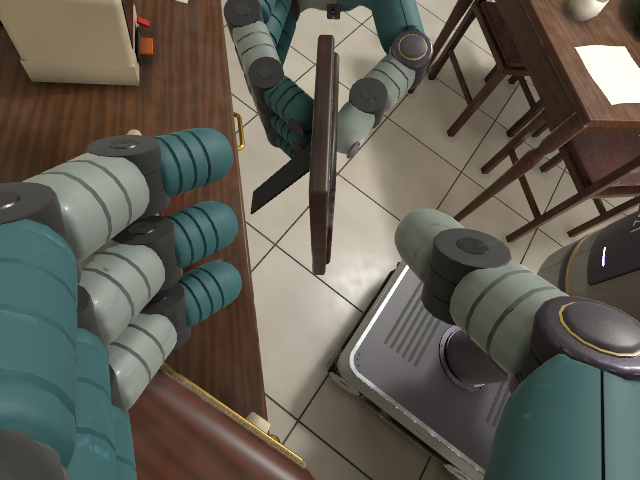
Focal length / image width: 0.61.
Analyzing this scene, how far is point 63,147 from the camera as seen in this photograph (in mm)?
645

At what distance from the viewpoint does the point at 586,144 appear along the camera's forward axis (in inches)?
58.53

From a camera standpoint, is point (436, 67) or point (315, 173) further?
point (436, 67)

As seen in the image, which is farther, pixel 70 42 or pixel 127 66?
pixel 127 66

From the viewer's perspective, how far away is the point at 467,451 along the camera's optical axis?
1.122 metres

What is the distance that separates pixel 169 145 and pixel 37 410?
118mm

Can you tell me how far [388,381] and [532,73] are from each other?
3.546 feet

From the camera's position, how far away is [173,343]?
183mm

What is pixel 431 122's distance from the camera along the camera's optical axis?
199.1 centimetres

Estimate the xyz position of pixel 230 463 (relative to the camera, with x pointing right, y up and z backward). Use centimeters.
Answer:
(-7.3, -18.2, -32.2)

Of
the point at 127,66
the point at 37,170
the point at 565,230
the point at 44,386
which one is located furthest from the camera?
the point at 565,230

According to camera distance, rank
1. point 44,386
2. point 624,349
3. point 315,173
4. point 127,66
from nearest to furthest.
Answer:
point 44,386 → point 624,349 → point 315,173 → point 127,66

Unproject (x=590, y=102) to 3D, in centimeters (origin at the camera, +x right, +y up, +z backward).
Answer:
(74.9, 38.1, -109.6)

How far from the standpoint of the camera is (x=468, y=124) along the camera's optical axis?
6.719 feet

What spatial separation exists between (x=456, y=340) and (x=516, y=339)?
3.710ft

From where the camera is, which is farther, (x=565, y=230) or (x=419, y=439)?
(x=565, y=230)

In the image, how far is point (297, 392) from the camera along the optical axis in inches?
52.81

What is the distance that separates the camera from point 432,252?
0.167 meters

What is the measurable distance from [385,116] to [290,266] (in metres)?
0.928

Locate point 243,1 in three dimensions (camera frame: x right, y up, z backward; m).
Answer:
(-0.057, 0.177, -0.294)

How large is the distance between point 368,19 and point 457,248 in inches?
93.48

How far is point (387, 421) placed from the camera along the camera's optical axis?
1333mm

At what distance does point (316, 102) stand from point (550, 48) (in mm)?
1240
